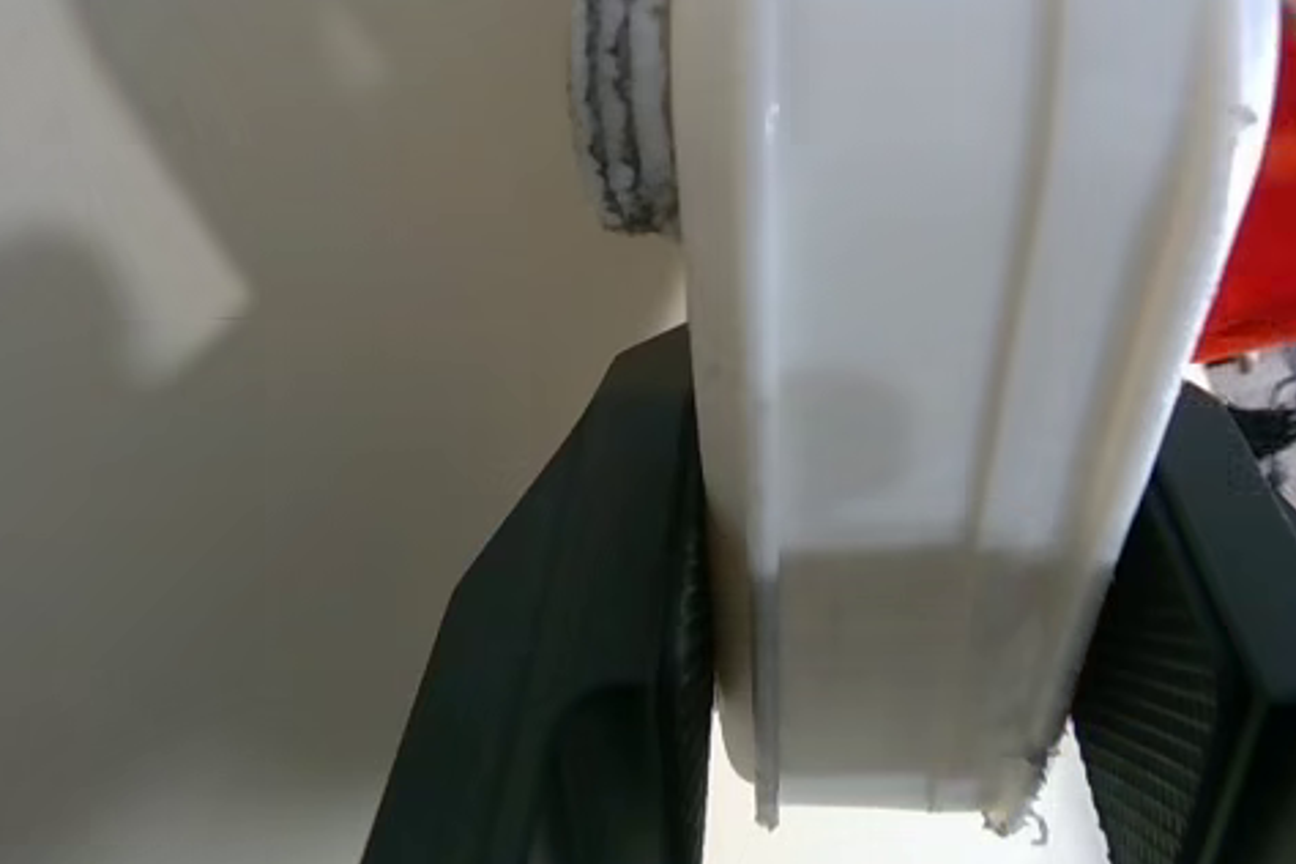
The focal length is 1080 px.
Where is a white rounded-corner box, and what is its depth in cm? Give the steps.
Location: (928, 64)
Endpoints: (605, 214), (1233, 228)
Apparent span = sqrt((1233 - 605)**2 + (228 - 214)**2) = 628 px
True span ~ 3.6 cm
Depth = focal length * true span / apparent span = 1080 * 3.6 / 628 = 6.2 cm
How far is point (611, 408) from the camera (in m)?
0.074
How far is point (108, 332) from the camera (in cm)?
7.9
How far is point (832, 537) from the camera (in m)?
0.064
